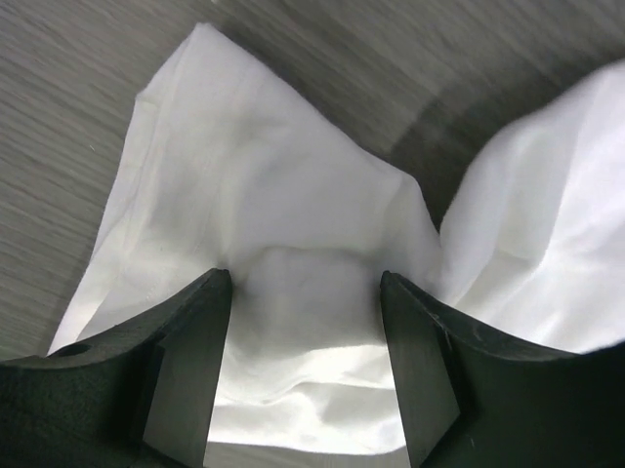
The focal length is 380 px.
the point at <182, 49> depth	12.2 centimeters
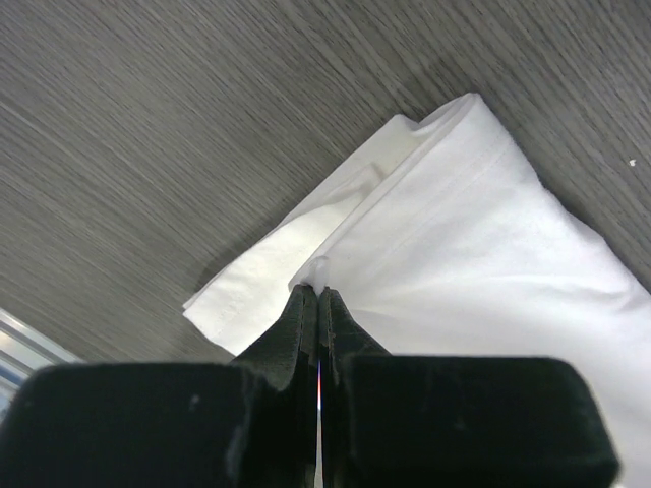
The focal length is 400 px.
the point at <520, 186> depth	16.1 centimeters
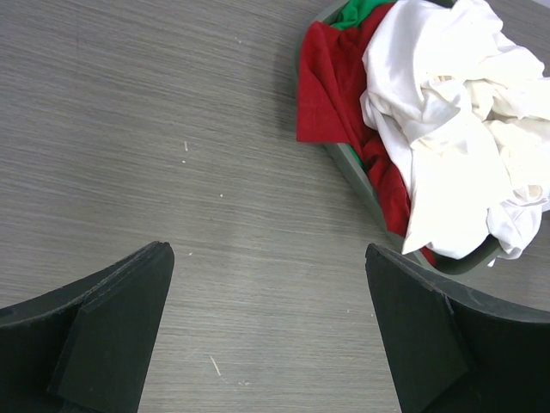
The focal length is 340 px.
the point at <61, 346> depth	7.1 centimeters
